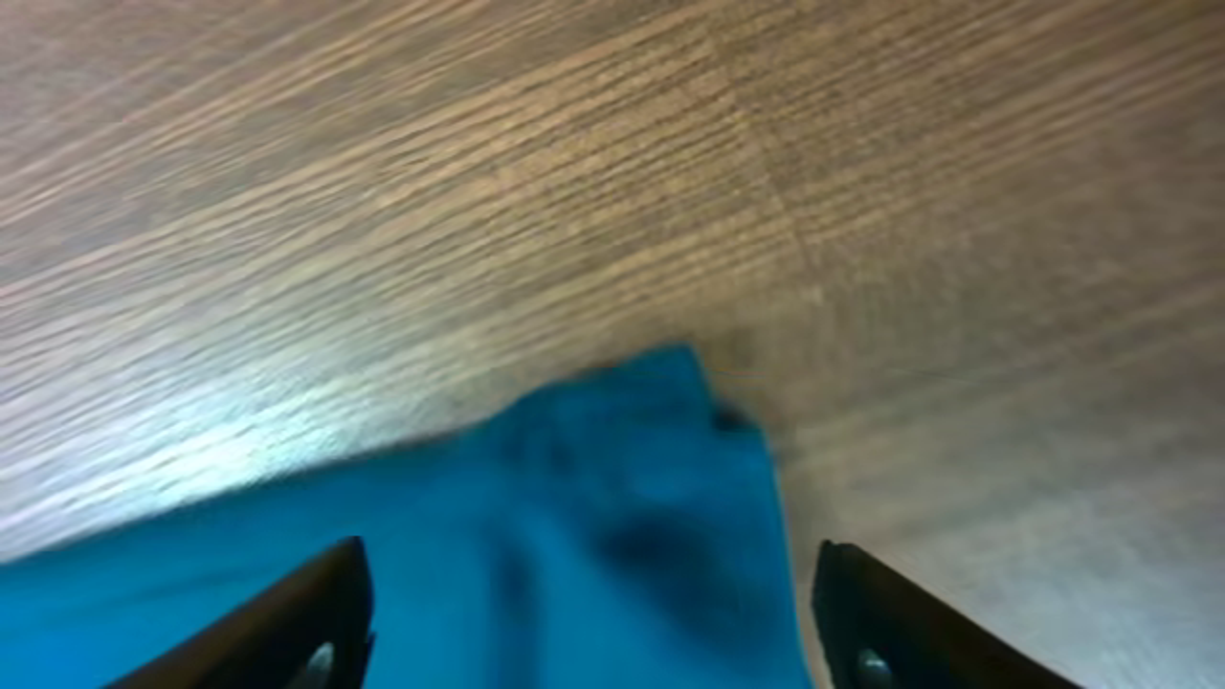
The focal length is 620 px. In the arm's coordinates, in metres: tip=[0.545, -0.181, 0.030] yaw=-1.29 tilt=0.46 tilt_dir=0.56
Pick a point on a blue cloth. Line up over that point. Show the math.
Blue cloth: at (571, 529)
Going straight down, the gripper lands at: (629, 510)
Offset right in the image ≈ -0.013 m
Offset up in the image ≈ -0.005 m
Image right, in the arm's axes = (cos(yaw), sin(yaw)) = (cos(-1.29), sin(-1.29)) = (0.277, -0.961)
Image up, in the arm's axes = (-sin(yaw), cos(yaw)) = (0.961, 0.277)
Move = offset right × image right + offset up × image up = -0.013 × (0.277, -0.961) + (-0.005) × (0.961, 0.277) = (-0.008, 0.011) m
New position = tip + move = (0.545, -0.181) + (-0.008, 0.011) = (0.537, -0.170) m
Length of the move = √((-0.008)² + 0.011²) = 0.014 m
Lined up already (within 0.02 m)? 0.014 < 0.02, so yes
